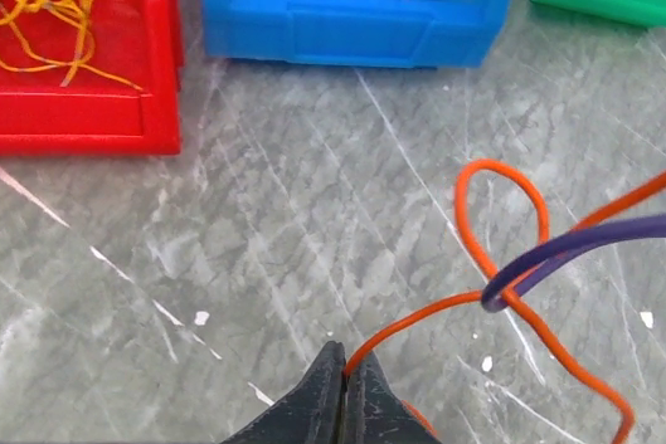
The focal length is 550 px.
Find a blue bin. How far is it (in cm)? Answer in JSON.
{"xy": [359, 25], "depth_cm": 27.0}
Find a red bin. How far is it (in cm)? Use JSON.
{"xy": [10, 113], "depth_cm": 22.3}
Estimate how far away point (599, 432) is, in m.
0.281
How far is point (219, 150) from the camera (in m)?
0.284
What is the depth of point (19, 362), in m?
0.229
